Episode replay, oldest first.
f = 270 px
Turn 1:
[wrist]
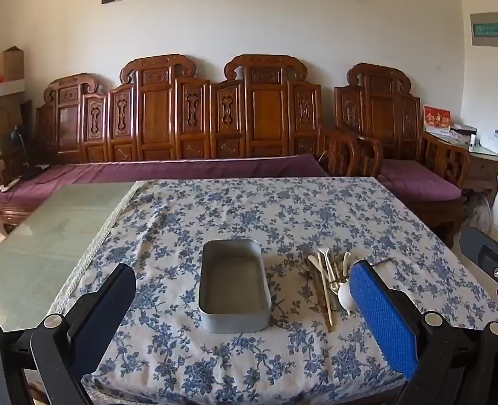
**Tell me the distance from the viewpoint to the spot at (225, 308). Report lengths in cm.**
46.4

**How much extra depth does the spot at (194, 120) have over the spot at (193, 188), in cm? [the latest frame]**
61.8

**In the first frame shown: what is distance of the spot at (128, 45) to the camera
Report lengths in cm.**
139.4

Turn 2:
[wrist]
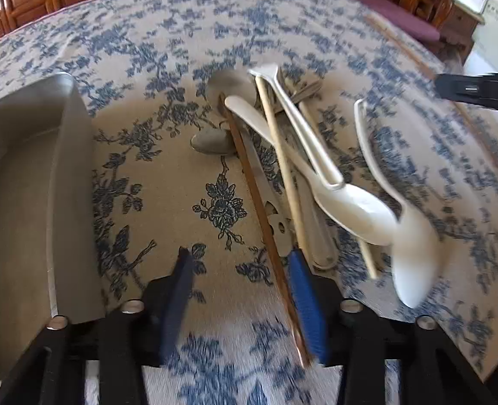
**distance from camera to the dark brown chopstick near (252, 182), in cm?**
17.3

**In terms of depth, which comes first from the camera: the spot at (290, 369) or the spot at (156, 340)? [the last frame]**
spot at (156, 340)

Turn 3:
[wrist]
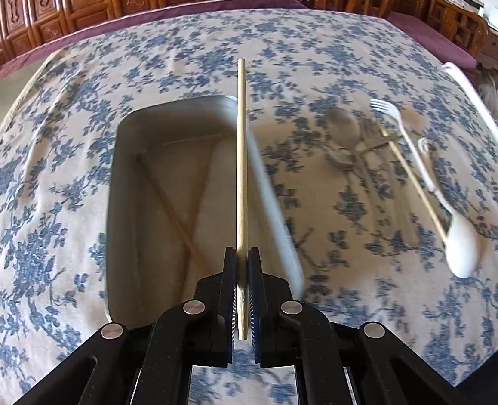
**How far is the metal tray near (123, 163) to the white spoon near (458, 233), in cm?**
32.5

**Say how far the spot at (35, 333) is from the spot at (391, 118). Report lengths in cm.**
47.8

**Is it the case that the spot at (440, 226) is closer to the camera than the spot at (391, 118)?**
yes

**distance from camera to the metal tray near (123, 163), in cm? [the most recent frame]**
21.7

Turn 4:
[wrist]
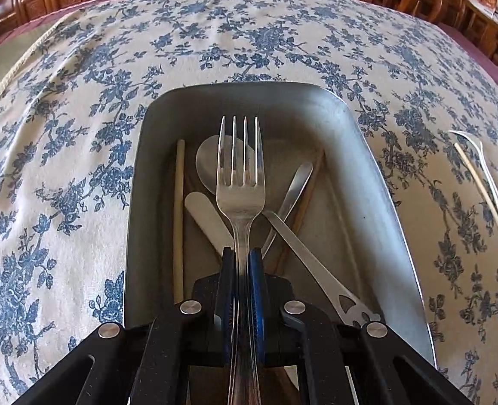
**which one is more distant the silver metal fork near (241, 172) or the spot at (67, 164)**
spot at (67, 164)

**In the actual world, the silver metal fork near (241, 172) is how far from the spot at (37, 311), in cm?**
16.2

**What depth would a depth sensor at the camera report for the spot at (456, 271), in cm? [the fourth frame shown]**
15.0

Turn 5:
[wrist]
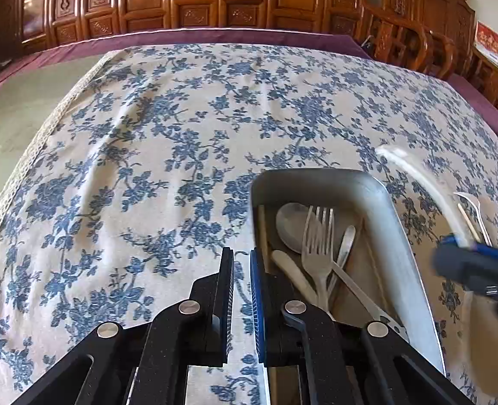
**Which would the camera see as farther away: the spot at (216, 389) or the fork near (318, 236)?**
fork near (318, 236)

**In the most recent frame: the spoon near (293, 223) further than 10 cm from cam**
yes

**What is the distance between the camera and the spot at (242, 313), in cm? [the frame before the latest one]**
9.8

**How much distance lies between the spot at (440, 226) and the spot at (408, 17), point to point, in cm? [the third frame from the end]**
142.5

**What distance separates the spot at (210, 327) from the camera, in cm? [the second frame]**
12.7

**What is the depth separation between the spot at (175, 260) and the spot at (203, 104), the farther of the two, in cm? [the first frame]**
94.6

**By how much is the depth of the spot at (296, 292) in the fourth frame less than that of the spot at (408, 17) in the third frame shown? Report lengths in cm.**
82.7

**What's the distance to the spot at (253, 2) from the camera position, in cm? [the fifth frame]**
93.2

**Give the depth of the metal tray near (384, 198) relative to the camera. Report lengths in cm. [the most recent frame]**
20.9

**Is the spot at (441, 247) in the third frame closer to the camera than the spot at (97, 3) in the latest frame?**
yes

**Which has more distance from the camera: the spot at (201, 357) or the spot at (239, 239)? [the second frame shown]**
spot at (239, 239)

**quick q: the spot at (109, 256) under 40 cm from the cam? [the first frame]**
no

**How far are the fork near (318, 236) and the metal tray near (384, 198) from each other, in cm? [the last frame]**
6.8

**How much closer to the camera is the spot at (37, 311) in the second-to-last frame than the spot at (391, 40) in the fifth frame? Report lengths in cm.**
63.7

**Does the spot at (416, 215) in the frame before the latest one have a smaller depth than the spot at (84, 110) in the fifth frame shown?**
yes

